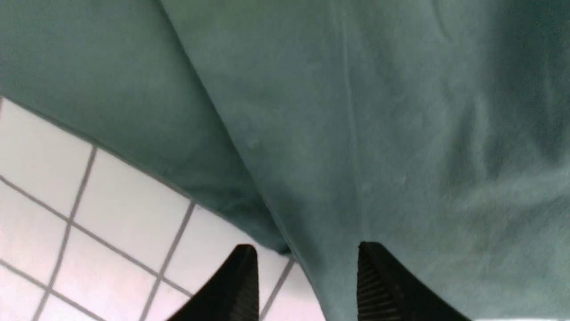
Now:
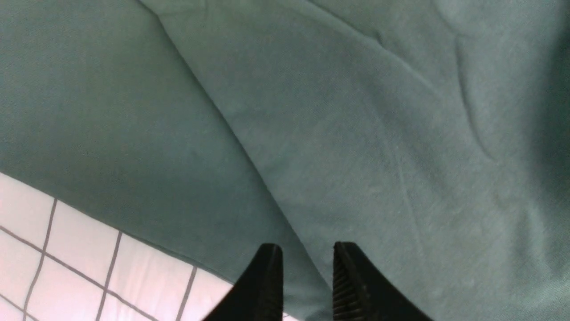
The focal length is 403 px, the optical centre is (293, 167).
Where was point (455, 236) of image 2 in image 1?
[394, 127]
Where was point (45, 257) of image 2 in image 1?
out of view
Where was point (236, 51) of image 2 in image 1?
out of view
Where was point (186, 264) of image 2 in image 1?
[82, 143]
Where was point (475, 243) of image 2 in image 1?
[414, 136]
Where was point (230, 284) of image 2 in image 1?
[134, 169]
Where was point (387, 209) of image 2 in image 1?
[324, 91]
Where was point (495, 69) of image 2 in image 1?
out of view
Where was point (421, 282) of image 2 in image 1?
[350, 177]
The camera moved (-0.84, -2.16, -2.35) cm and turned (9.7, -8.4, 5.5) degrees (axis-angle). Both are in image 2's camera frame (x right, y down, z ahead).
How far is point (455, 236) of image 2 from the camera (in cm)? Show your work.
Match in image 1: (394, 127)
Lens distortion: small
With the camera's turn undone = (394, 127) rotated by (-9.7, 8.4, -5.5) degrees = (458, 182)
Disparity in y = 182 - 236 = -54 px
Pixels from centre = 182 - 167 = 15 px
Depth = (focal length * move down - pixels from centre * move ahead) / disparity = (403 * (-2.16) - 15 * (-2.35)) / (-54) = (-870.48 - (-35.25)) / (-54) = -835.23 / (-54) = 15.5 cm
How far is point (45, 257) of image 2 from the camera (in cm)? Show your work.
Match in image 1: out of view, so can't triangulate
Depth ≈ 23.7 cm
